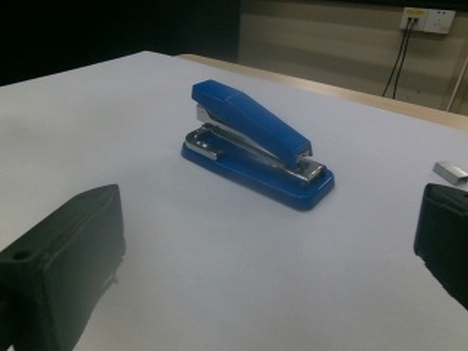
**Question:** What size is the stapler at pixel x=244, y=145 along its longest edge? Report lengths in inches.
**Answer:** 5.1 in

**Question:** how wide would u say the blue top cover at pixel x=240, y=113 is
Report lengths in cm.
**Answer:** 2.6 cm

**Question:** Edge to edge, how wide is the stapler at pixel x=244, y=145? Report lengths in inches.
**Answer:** 2.3 in

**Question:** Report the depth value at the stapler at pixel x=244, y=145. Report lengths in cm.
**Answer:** 25.6 cm

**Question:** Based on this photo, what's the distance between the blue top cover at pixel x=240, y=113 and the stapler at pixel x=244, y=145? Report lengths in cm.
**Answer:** 2.7 cm

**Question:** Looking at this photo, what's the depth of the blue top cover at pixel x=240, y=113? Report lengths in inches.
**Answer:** 9.6 in

